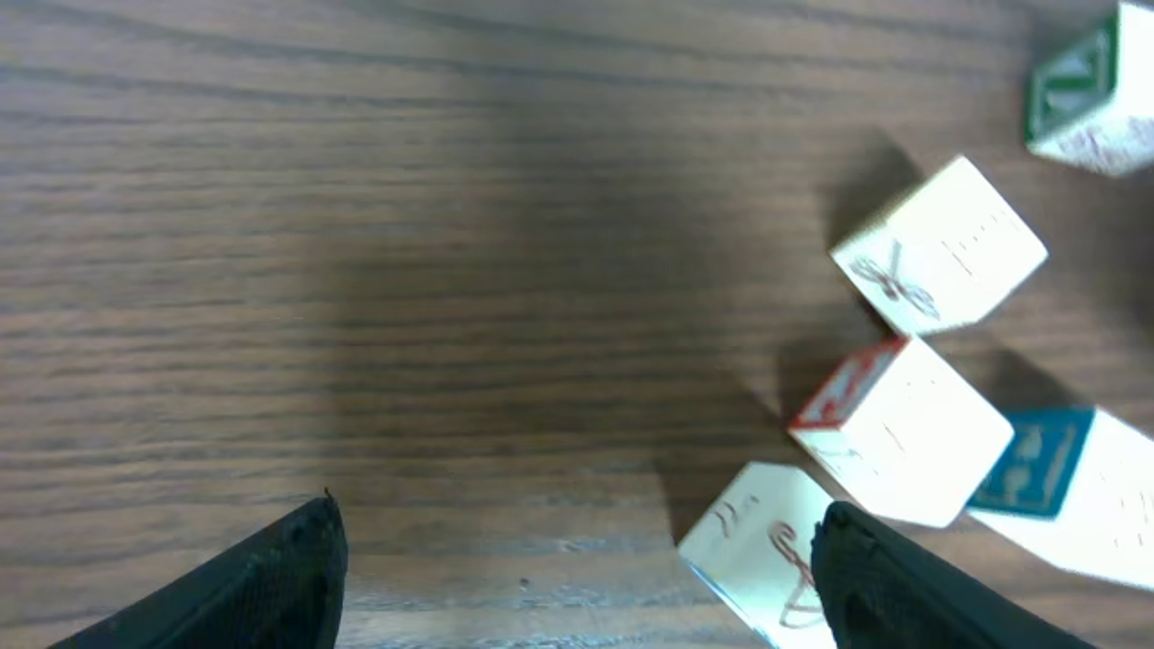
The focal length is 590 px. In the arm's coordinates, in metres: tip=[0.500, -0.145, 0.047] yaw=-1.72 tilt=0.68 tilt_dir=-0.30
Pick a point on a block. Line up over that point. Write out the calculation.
Block: at (943, 253)
Where the gripper would land: (551, 505)
Offset right in the image ≈ 0.091 m
Offset up in the image ≈ 0.060 m
Image right, in the arm's axes = (cos(yaw), sin(yaw)) = (cos(-1.72), sin(-1.72)) = (-0.149, -0.989)
Image up, in the arm's axes = (-sin(yaw), cos(yaw)) = (0.989, -0.149)
Move = offset right · image right + offset up · image up = 0.091 · (-0.149, -0.989) + 0.060 · (0.989, -0.149) = (0.046, -0.099) m
Target = tip + move = (0.500, -0.145) + (0.046, -0.099) = (0.546, -0.244) m
Distance to move = √(0.046² + (-0.099)²) = 0.109 m
Lined up before moving (within 0.02 m)? 0.109 ≥ 0.02, so no
